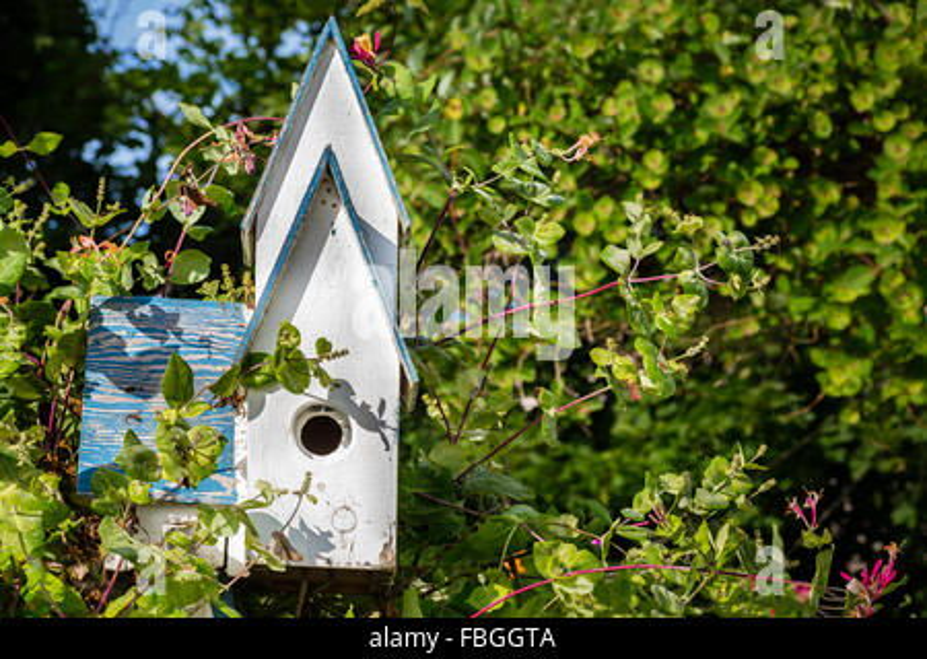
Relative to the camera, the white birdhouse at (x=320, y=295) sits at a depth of 119.8 cm.
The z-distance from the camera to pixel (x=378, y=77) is 134.9 cm.
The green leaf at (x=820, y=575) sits 109.8 cm from the camera.
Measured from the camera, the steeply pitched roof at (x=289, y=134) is 124.3 cm away.
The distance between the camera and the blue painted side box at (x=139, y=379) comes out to 119.6 cm.
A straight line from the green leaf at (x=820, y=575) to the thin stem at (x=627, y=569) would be 14.5 cm long.
